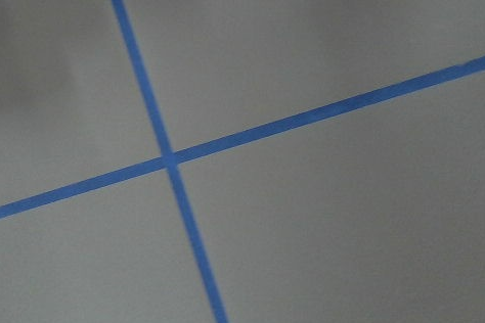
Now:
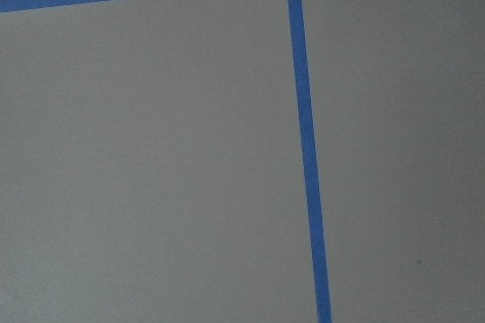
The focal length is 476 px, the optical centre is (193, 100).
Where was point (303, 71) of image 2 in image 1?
[196, 245]
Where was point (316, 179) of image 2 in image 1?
out of view
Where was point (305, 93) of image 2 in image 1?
[202, 265]
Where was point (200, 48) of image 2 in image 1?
[105, 239]
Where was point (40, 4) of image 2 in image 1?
out of view
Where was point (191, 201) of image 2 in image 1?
out of view
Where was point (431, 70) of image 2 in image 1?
[311, 225]
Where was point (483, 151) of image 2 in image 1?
[380, 296]
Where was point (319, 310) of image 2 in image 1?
out of view
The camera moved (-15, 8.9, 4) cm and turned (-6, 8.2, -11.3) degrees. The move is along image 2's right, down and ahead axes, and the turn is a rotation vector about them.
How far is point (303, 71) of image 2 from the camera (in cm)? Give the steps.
In image 1: (196, 245)
Lens distortion: small
With the camera's turn undone = (196, 245) rotated by (6, -8.2, 11.3) degrees = (105, 185)
Parallax in x = 105 − 303 = -198 px
Pixels from centre = 105 − 193 = -88 px
Depth = (focal length × move right − pixels from centre × move ahead) / parallax = (476 × (-15) − (-88) × 4) / (-198) = (-7140 − (-352)) / (-198) = -6788 / (-198) = 34.3 cm
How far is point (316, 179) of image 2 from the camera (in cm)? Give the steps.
In image 1: out of view, so can't triangulate
Depth by eye ≈ 34.6 cm
